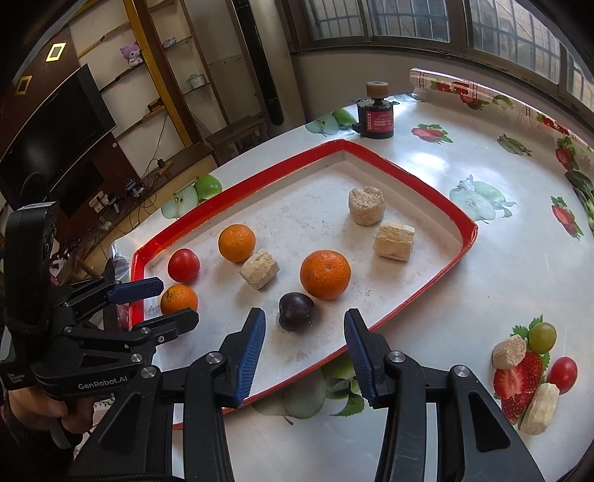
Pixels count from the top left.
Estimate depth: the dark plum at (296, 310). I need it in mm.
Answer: 149 millimetres or so.
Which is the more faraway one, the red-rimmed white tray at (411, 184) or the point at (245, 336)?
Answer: The red-rimmed white tray at (411, 184), by depth.
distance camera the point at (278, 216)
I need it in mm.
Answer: Roughly 239 millimetres.
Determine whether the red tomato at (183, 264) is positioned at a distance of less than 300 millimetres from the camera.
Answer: Yes
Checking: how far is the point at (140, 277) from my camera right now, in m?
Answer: It's 0.211 metres away.
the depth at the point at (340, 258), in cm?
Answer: Depth: 15.9 centimetres.
